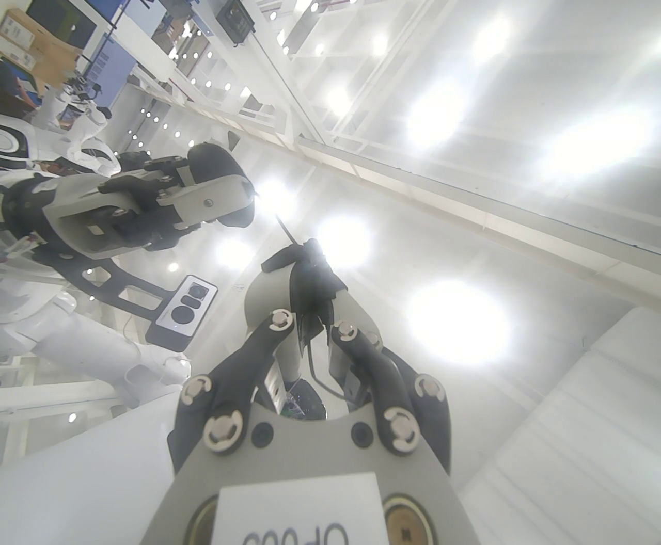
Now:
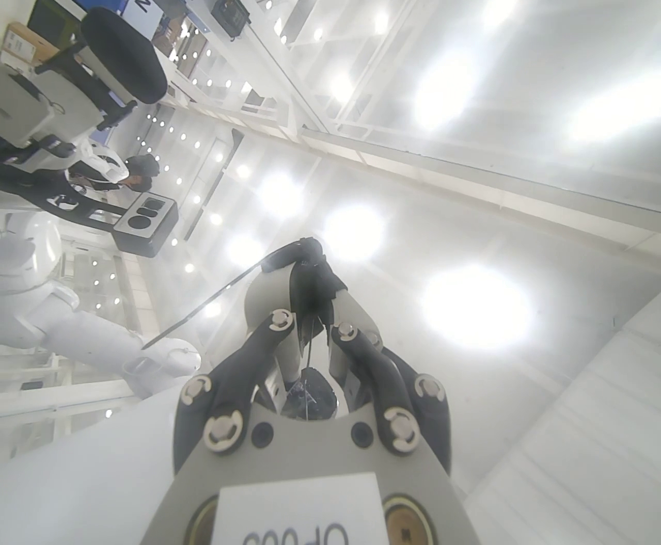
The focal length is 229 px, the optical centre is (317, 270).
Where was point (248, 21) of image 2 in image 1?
[252, 30]
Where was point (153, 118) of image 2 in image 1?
[147, 113]
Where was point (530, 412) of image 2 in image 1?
[504, 427]
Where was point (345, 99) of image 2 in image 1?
[342, 113]
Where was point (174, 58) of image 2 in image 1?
[174, 56]
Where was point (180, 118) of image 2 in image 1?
[175, 116]
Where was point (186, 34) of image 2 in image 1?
[188, 34]
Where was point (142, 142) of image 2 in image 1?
[134, 136]
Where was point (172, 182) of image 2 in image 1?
hidden
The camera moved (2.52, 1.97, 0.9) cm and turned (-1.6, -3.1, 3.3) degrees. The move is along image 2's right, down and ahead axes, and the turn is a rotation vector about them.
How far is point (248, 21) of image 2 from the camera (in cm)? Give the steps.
Same point in image 1: (252, 30)
Lens distortion: small
With the camera's turn undone = (252, 30) rotated by (1.6, 3.1, -3.3) degrees = (249, 24)
Parallax in y = 24 - 21 = 3 px, too small to triangulate
Depth: about 447.7 cm
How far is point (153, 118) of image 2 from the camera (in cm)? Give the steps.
Same point in image 1: (147, 113)
Lens distortion: small
With the camera's turn undone = (147, 113) rotated by (1.6, 3.1, -3.3) degrees = (154, 119)
Parallax in x = 154 - 153 = 1 px, too small to triangulate
Depth: about 717.6 cm
